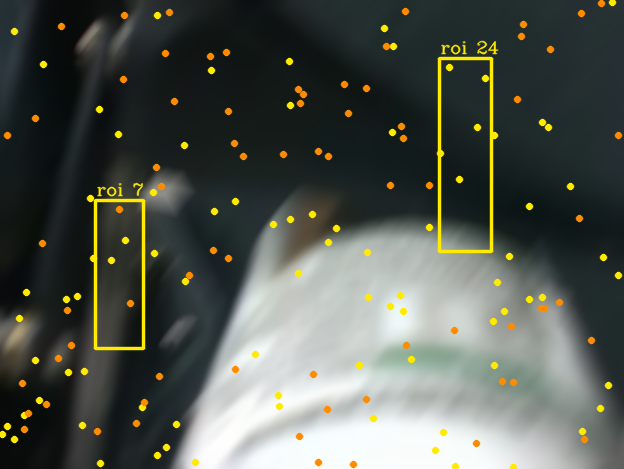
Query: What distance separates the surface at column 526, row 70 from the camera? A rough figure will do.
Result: Around 18 inches.
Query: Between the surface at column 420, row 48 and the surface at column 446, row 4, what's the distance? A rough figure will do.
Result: Around 1 inch.
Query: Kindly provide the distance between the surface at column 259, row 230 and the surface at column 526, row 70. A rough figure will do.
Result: Around 7 inches.
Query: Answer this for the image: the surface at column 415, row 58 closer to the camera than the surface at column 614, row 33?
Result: Nope.
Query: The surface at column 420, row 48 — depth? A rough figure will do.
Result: Around 20 inches.
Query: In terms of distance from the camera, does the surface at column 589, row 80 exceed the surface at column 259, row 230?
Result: Nope.
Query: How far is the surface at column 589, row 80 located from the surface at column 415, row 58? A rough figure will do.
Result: Around 4 inches.
